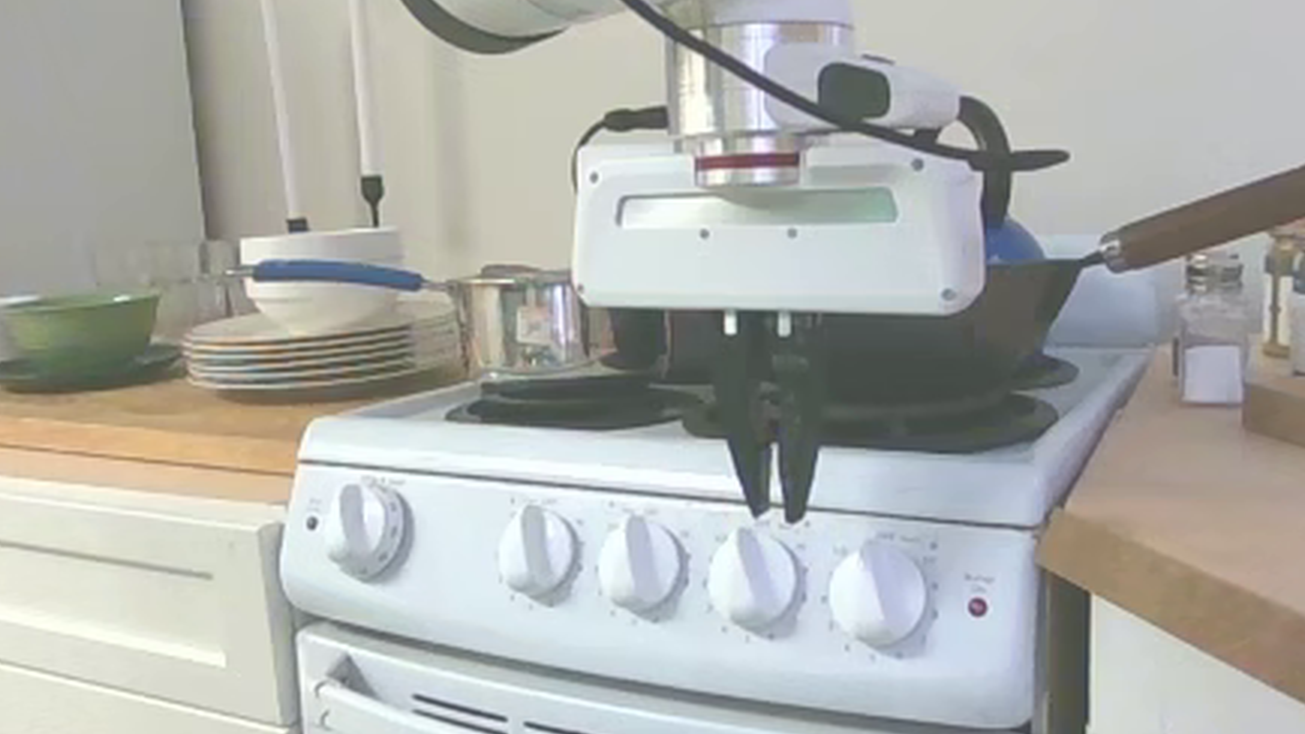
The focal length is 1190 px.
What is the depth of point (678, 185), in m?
0.556
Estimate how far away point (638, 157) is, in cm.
56.5
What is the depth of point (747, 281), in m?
0.542
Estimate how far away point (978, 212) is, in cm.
51.5
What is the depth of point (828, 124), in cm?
49.6
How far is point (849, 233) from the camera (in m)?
0.514
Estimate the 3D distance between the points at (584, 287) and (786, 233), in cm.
11.4
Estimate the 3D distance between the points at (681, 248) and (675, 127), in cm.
5.8
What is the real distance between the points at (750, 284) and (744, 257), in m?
0.013
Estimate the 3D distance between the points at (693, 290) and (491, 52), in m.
0.147
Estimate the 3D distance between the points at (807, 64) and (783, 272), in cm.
9.2
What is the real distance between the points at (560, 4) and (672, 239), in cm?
12.9
